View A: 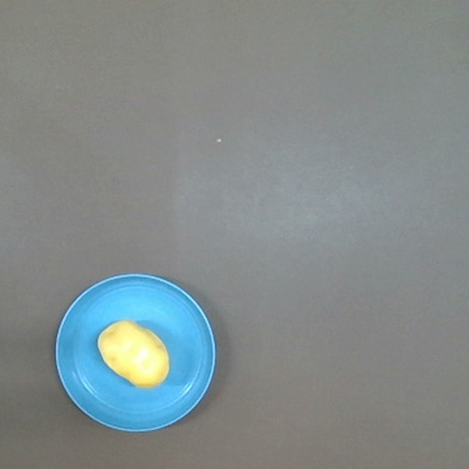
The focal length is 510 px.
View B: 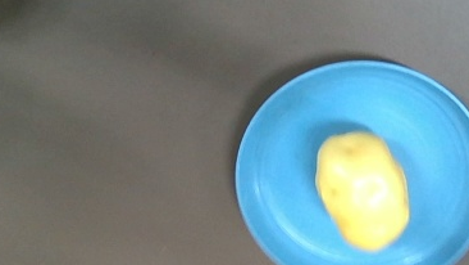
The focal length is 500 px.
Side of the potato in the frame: right.
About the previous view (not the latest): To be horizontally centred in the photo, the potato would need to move right.
